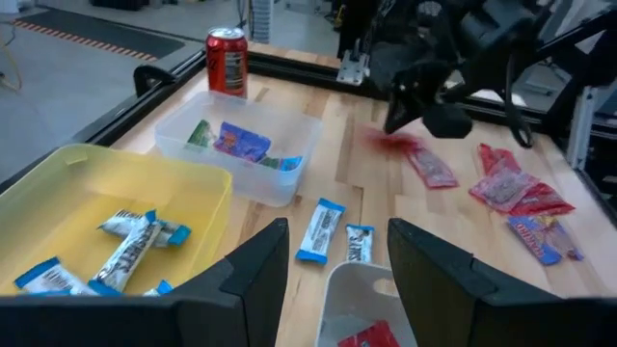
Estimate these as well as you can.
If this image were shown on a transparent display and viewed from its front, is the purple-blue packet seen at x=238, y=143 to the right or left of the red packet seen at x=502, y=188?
Left.
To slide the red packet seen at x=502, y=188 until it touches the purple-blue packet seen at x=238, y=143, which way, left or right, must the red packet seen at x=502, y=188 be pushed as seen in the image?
Left.
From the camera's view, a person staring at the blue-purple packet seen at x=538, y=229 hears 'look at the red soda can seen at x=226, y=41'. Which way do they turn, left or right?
Left.
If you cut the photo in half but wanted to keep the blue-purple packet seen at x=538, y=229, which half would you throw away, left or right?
Left.
